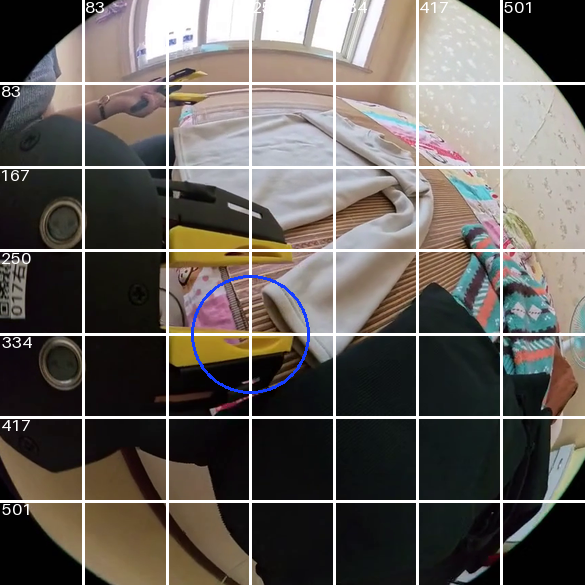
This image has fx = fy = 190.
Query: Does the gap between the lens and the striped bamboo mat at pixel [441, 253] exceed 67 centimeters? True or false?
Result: false
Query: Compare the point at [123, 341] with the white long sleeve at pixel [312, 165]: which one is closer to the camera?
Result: point at [123, 341]
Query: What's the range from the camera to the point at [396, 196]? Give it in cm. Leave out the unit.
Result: 42.2
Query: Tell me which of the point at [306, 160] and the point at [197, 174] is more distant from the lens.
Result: point at [306, 160]
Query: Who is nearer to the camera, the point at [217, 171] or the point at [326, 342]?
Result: point at [326, 342]
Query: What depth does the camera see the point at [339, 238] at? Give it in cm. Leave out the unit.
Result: 31.4
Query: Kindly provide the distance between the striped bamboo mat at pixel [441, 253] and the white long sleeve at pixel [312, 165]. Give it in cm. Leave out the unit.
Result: 39.0
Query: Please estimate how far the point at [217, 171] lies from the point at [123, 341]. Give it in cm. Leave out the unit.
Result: 43.8
